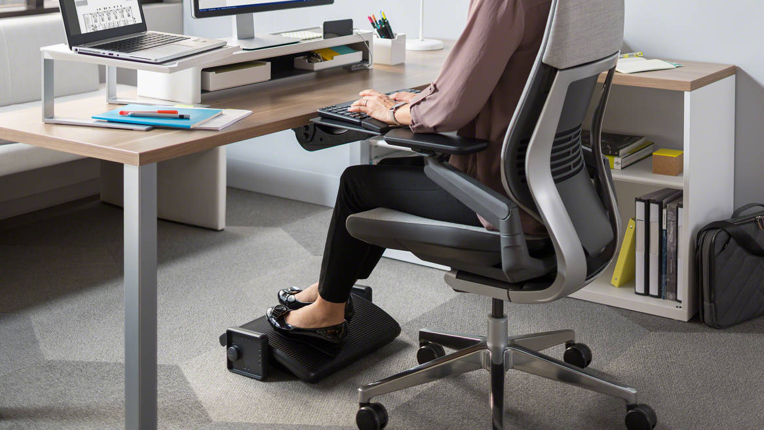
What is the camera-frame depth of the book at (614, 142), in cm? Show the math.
Opposite edges: (580, 134), (647, 140)
Actual size across the line of sight ≈ 21.9 cm
Size in pixels = √((647 - 580)² + (140 - 134)²) = 67 px
Focal length ≈ 830 px
Distance = focal length · actual size / size in pixels = 830 · 21.9 / 67 = 271.3 cm
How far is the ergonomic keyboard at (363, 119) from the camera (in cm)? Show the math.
Opposite edges: (317, 114), (419, 91)
Actual size across the line of sight ≈ 23.1 cm
Size in pixels = √((419 - 317)² + (114 - 91)²) = 105 px
Distance = focal length · actual size / size in pixels = 830 · 23.1 / 105 = 182.6 cm
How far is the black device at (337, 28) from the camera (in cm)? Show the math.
Opposite edges: (322, 30), (353, 27)
Actual size across the line of sight ≈ 9.2 cm
Size in pixels = √((353 - 322)² + (30 - 27)²) = 31 px
Distance = focal length · actual size / size in pixels = 830 · 9.2 / 31 = 246.3 cm
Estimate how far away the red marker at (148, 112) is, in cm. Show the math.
Opposite edges: (119, 113), (178, 112)
Actual size across the line of sight ≈ 12.6 cm
Size in pixels = √((178 - 119)² + (113 - 112)²) = 59 px
Distance = focal length · actual size / size in pixels = 830 · 12.6 / 59 = 177.3 cm
